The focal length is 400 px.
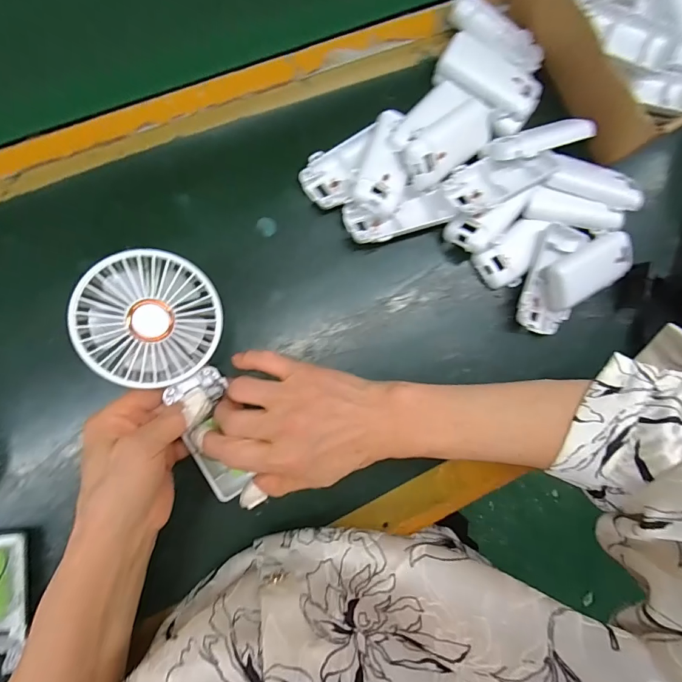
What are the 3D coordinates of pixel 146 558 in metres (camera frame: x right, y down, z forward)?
(-0.130, 0.145, 0.268)

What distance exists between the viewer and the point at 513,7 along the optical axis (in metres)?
0.390

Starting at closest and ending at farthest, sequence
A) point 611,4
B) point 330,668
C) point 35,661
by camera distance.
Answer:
point 330,668, point 35,661, point 611,4

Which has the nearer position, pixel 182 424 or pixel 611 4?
pixel 182 424

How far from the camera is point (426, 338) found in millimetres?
357

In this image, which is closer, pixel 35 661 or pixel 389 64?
pixel 35 661

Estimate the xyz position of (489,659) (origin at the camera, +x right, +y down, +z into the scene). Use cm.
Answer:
(7.5, 16.1, 20.4)

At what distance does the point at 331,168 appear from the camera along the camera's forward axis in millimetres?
356

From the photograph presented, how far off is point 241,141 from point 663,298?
0.413 m

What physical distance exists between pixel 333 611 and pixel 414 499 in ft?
0.417

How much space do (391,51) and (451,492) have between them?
0.405m

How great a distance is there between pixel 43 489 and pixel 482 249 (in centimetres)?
40.5

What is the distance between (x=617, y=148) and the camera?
36.8 centimetres

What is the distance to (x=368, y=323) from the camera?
0.357 metres

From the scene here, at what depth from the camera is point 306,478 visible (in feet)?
0.874

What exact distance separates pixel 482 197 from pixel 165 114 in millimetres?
281

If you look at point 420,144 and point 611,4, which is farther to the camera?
point 611,4

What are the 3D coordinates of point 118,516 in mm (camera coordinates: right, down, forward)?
(-130, 103, 236)

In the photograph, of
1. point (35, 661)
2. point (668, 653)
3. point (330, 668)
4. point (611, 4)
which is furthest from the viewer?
point (611, 4)

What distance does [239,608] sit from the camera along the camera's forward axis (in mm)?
250

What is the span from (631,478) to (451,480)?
149 millimetres

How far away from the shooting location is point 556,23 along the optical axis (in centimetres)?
36.2

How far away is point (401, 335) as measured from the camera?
35.6 cm
